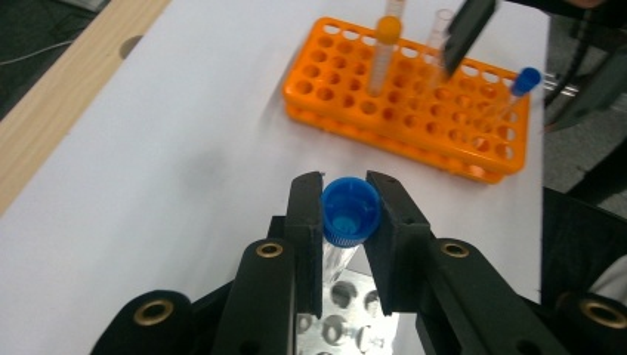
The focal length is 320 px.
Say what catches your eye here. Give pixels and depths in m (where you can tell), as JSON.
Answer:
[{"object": "clear uncapped tube", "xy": [441, 30]}, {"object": "orange cap", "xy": [388, 33], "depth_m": 0.246}, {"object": "blue screw cap", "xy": [351, 210], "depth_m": 0.094}]

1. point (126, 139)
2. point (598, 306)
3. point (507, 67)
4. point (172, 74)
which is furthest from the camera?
point (507, 67)

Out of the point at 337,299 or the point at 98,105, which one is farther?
the point at 98,105

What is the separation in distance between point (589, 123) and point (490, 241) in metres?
1.255

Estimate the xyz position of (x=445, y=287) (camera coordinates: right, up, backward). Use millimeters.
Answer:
(26, -21, -62)

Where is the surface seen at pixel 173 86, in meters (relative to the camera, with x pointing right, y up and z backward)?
(-0.163, 0.106, -0.373)

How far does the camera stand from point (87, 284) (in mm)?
281

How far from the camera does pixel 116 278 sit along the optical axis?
28.4 cm

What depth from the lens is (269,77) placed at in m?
0.385

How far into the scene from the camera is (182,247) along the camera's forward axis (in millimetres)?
298

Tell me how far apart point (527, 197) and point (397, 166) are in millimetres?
140

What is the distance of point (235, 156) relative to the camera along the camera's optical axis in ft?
1.114

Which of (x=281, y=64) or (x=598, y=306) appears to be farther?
(x=281, y=64)

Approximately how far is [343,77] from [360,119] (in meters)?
0.052

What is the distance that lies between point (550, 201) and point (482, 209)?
19.9 cm

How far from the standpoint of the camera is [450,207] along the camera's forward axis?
0.328 metres

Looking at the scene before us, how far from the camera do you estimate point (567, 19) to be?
1.400 m

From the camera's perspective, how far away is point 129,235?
30.0 cm
